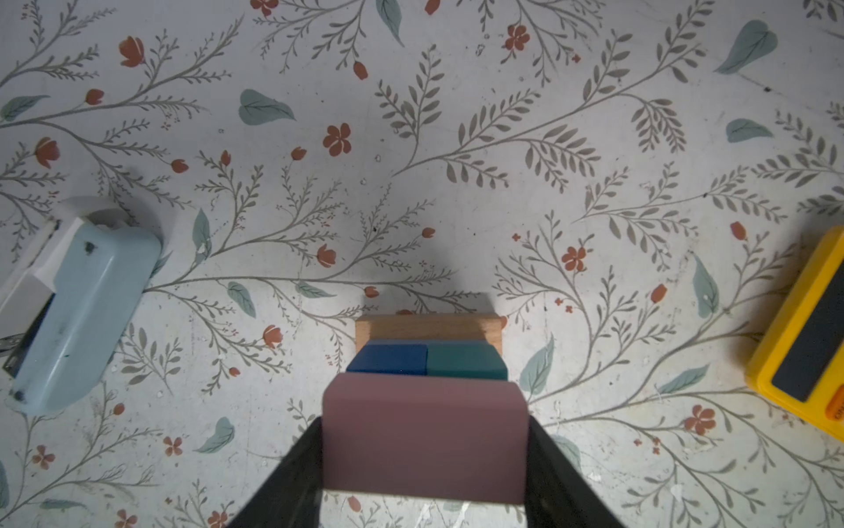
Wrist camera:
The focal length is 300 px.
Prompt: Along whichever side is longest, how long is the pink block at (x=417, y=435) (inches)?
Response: 2.3 inches

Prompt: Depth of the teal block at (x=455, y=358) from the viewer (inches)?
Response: 4.6 inches

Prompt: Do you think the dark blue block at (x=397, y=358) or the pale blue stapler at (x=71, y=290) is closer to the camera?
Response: the dark blue block

